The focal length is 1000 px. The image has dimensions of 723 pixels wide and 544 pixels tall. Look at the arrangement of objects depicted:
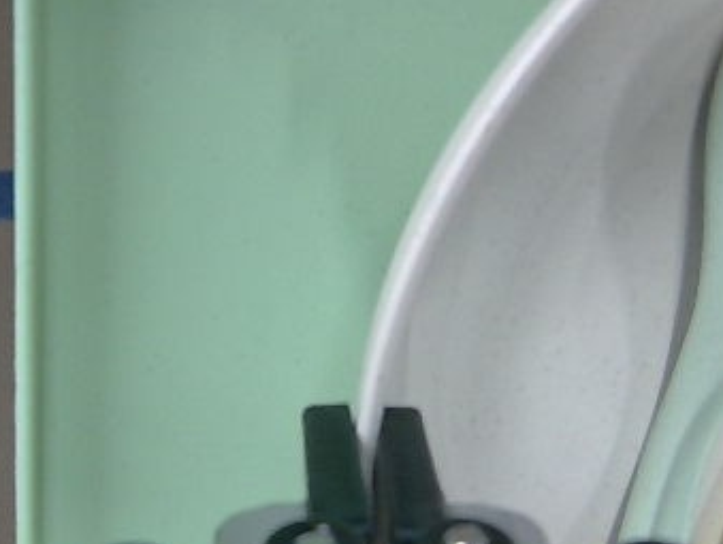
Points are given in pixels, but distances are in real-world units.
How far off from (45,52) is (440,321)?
8.9 cm

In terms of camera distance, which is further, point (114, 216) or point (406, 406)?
point (114, 216)

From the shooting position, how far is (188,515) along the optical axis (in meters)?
0.224

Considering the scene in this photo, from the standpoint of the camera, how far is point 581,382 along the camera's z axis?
183mm

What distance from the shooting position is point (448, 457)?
17.4 centimetres

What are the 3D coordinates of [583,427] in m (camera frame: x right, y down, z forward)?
(0.040, 0.028, 0.186)

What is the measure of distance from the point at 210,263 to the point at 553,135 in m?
0.081

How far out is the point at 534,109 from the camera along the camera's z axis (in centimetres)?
15.5

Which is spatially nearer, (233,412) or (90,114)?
(90,114)

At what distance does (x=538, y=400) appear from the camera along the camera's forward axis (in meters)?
0.179

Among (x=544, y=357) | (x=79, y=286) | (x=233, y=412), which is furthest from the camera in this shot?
(x=233, y=412)

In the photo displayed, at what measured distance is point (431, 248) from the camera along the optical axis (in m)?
0.156

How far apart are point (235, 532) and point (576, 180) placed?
8.3 cm

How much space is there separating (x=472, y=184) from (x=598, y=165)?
2.6 cm

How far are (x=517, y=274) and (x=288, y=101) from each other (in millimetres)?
64

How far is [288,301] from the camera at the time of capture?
8.59 inches

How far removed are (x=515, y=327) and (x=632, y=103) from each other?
4.2 cm

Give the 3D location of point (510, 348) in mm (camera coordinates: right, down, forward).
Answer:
(25, 13, 173)

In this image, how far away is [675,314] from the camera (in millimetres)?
189

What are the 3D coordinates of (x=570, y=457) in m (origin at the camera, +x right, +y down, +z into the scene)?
(0.038, 0.034, 0.187)

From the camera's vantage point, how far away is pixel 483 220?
0.160 m

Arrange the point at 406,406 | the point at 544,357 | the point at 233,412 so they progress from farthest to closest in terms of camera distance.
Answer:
1. the point at 233,412
2. the point at 544,357
3. the point at 406,406

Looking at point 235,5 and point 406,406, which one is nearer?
point 406,406
